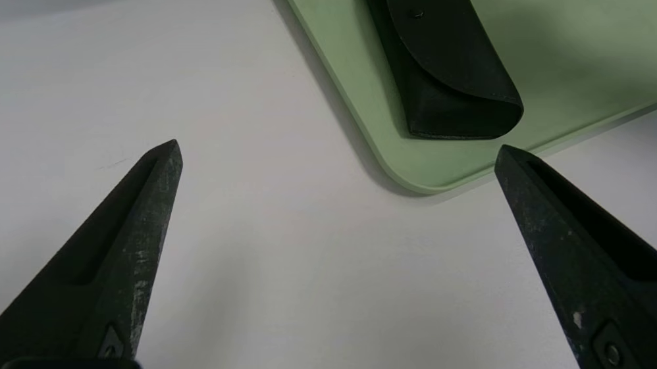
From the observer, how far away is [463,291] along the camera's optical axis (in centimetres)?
25.4

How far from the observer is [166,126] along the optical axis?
0.848ft

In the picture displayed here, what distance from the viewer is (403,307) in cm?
24.3

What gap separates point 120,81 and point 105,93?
0.042 ft

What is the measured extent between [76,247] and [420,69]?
24.4cm

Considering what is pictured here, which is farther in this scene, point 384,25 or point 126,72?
point 384,25

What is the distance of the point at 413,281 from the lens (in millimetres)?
250

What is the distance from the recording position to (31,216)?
22.1 cm

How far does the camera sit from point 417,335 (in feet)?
0.782

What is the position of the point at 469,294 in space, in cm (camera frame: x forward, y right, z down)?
(25.4, 8.2, 6.4)

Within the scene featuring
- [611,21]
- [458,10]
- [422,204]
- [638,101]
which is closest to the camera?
[422,204]

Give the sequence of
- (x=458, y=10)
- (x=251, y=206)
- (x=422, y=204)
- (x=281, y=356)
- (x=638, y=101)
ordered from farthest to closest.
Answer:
(x=638, y=101) → (x=458, y=10) → (x=422, y=204) → (x=251, y=206) → (x=281, y=356)

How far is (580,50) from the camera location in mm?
357

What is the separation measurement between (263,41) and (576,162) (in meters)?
0.240

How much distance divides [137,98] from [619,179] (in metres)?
0.337

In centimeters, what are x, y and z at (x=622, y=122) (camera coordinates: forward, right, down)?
(33.6, 22.6, -4.8)

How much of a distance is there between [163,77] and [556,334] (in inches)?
11.35

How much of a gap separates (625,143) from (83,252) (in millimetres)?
370

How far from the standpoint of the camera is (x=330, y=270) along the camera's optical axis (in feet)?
0.797

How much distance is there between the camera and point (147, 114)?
0.259 m

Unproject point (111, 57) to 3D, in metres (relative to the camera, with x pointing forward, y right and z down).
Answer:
(0.270, -0.144, -0.084)

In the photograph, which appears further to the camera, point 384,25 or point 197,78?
point 384,25

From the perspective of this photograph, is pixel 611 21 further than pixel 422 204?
Yes
